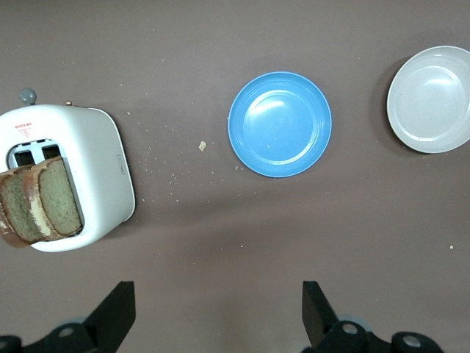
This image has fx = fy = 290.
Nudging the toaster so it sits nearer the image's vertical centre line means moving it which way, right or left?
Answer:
right
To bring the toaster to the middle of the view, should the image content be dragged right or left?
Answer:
right
